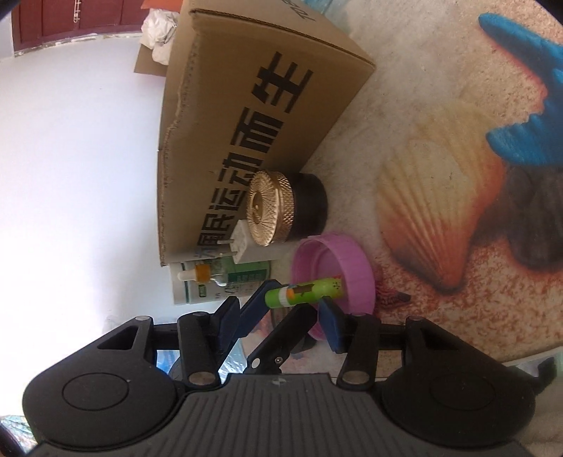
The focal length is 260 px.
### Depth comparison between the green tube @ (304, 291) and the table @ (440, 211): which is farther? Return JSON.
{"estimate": "green tube"}

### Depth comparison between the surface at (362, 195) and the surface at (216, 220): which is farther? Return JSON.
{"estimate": "surface at (216, 220)"}

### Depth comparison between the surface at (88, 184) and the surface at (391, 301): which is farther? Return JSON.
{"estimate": "surface at (88, 184)"}

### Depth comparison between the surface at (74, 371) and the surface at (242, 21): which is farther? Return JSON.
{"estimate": "surface at (242, 21)"}

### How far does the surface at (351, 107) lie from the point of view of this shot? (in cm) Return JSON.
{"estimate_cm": 15.2}

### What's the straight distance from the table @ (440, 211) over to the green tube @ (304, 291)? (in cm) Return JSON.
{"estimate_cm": 8.7}

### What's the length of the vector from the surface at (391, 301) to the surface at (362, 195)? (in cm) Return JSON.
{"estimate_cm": 6.6}

